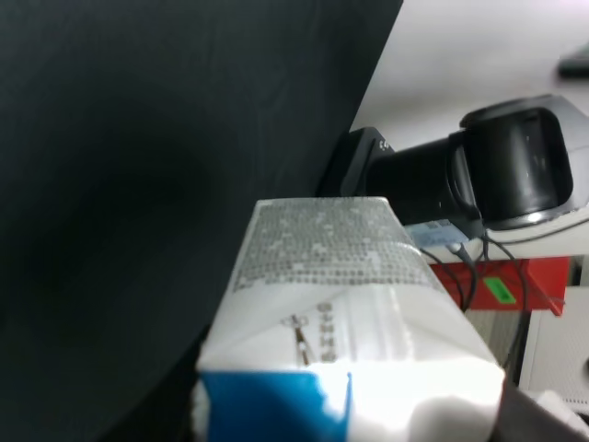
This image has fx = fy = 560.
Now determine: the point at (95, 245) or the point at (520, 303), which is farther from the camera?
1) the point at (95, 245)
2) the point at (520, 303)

2

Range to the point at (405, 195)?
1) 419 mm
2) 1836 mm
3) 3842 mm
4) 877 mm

1

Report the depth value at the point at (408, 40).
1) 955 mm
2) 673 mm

2

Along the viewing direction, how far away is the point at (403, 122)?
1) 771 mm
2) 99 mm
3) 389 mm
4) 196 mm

1

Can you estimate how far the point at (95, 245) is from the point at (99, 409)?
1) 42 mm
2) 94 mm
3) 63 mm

2

